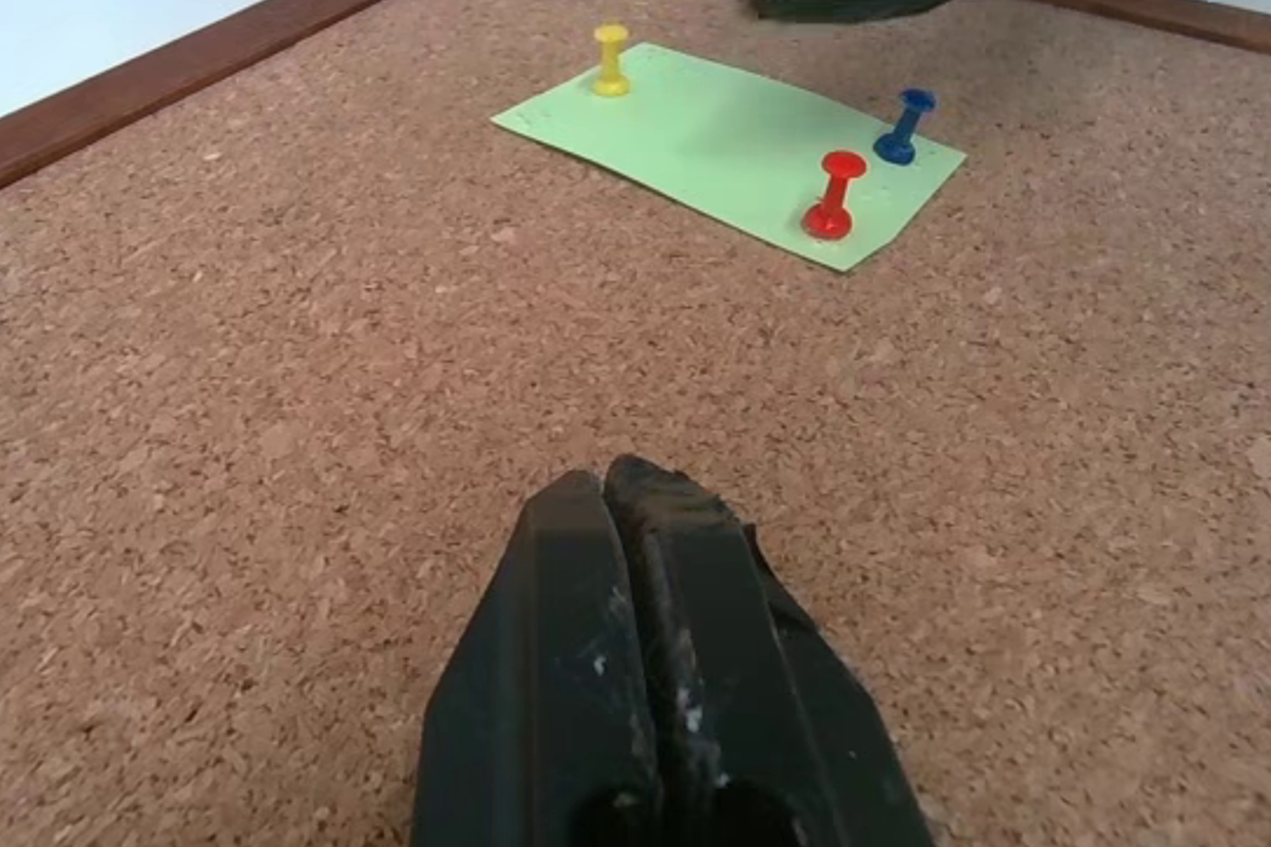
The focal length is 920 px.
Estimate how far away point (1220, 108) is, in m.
0.19
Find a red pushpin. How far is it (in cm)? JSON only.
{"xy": [827, 221], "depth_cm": 15.3}
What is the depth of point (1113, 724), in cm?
9.5
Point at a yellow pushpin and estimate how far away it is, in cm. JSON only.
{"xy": [614, 85], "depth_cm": 18.7}
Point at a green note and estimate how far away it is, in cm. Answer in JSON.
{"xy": [733, 143], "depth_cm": 17.4}
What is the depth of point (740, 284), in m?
0.14
